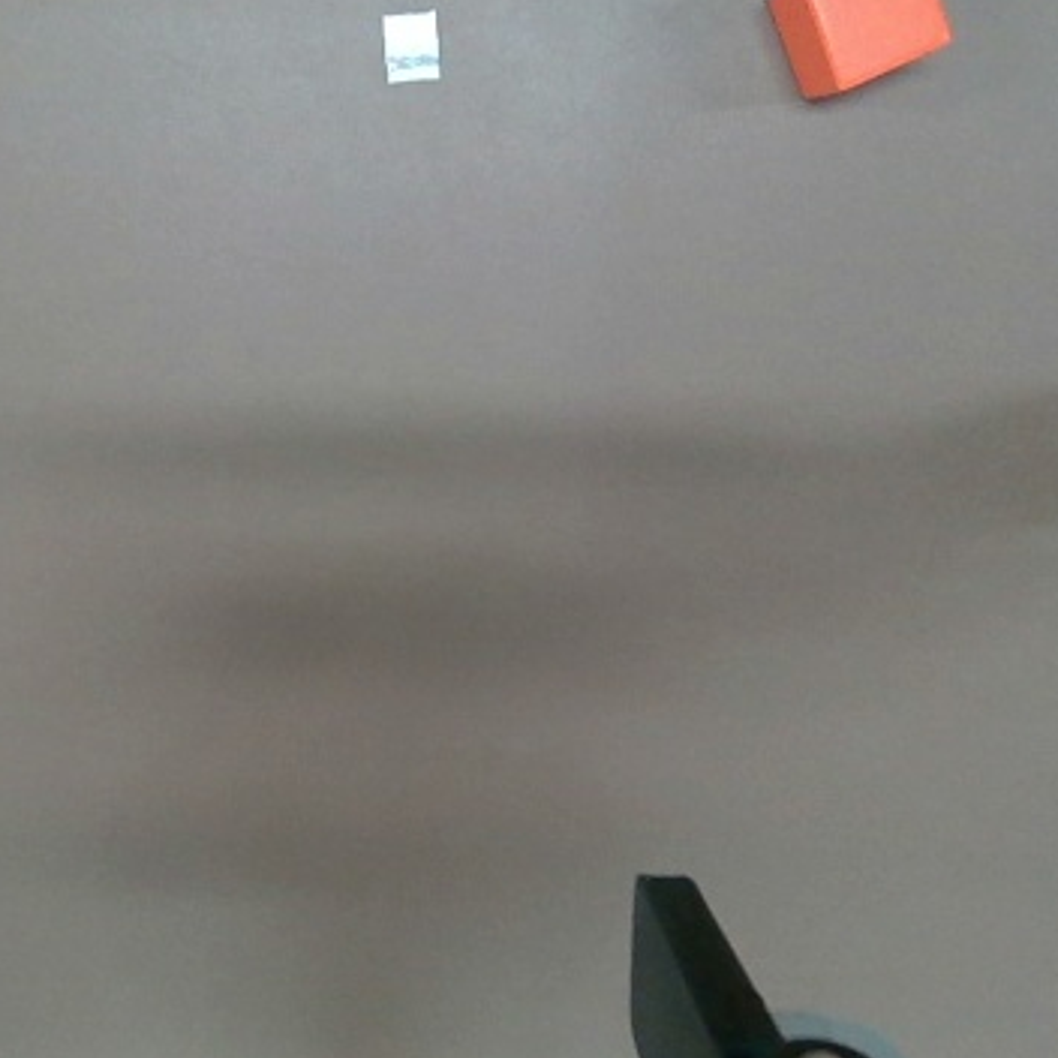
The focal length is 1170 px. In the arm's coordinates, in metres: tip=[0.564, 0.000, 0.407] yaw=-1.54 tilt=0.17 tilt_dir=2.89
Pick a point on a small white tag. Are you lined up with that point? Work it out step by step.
Small white tag: pixel (416, 43)
Spot straight below the gripper: (385, 379)
Error right in the picture ≈ 0.016 m
Error up in the picture ≈ 0.155 m
Picture right, in the arm's axes = (cos(yaw), sin(yaw)) = (cos(-1.54), sin(-1.54)) = (0.031, -1.000)
Picture up, in the arm's axes = (-sin(yaw), cos(yaw)) = (1.000, 0.031)
Move = error right * picture right + error up * picture up = 0.016 * (0.031, -1.000) + 0.155 * (1.000, 0.031) = (0.155, -0.011) m
Goal = tip + move = (0.564, 0.000) + (0.155, -0.011) = (0.719, -0.011) m
Length of the move = sqrt(0.155^2 + (-0.011)^2) = 0.155 m
Lined up (within 0.02 m)? 0.155 >= 0.02, so no
